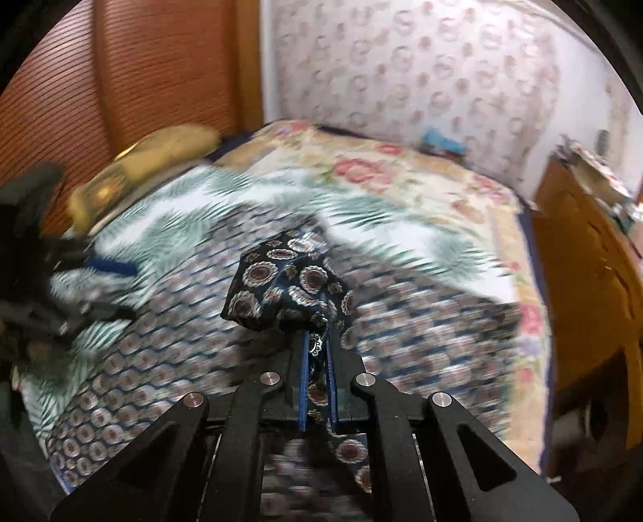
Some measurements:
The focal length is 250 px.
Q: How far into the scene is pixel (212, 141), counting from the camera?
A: Depth: 39.4 centimetres.
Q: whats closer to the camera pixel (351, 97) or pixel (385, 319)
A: That's pixel (385, 319).
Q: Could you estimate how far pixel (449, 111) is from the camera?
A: That's 134.8 centimetres.
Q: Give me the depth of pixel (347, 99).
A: I'd say 163.8 centimetres.
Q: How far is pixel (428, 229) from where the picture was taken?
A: 26.8 centimetres, roughly.
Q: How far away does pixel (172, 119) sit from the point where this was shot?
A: I'd say 80.6 centimetres.
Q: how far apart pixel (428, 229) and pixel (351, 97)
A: About 187.3 centimetres.
